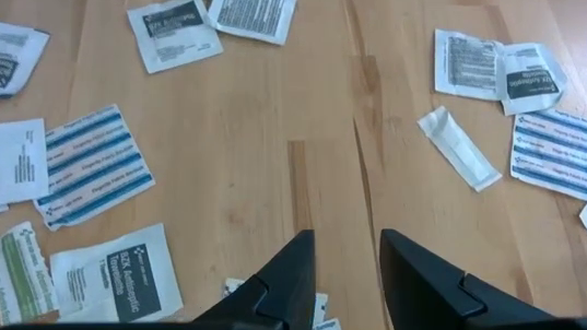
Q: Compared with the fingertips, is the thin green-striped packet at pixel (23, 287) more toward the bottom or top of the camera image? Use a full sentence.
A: The thin green-striped packet at pixel (23, 287) is nearer the bottom of the camera image than the fingertips.
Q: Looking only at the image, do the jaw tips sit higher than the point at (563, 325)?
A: Yes.
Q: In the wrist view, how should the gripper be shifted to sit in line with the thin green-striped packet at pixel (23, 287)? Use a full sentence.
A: You point straight at the thin green-striped packet at pixel (23, 287) after moving 15.9 centimetres left and 5.2 centimetres down.
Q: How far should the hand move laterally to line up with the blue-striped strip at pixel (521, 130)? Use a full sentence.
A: The lateral move that lines the hand up with the blue-striped strip at pixel (521, 130) is 12.3 centimetres right.
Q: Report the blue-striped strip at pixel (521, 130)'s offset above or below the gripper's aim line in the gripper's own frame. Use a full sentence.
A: On the wrist cam picture, the blue-striped strip at pixel (521, 130) is away from where the fingers aim, vertically, by 0.9 centimetres up.
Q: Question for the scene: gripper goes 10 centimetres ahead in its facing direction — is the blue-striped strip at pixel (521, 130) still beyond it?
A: yes
